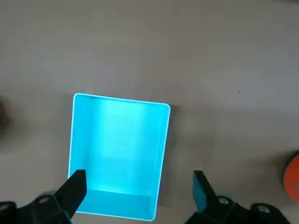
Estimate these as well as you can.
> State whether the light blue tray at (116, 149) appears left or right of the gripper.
Left.
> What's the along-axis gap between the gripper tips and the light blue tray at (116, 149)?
39.6 centimeters.
